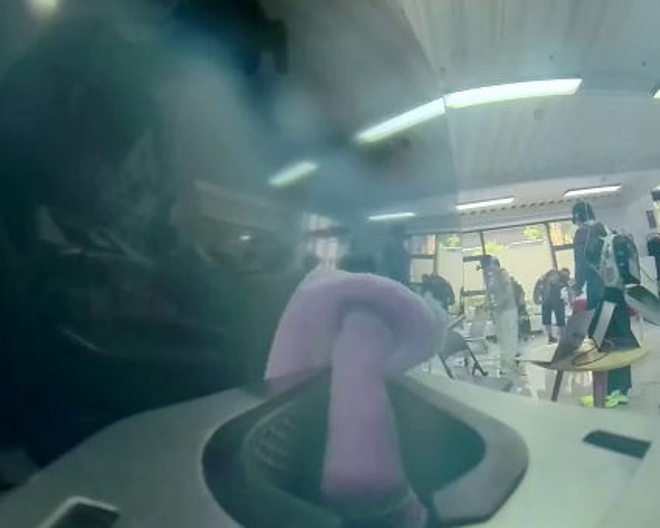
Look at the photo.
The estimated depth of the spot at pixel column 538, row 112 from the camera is 1.8 m.
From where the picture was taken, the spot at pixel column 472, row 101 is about 1.4 m away.
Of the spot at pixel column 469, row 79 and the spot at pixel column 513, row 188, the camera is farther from the spot at pixel column 513, row 188.
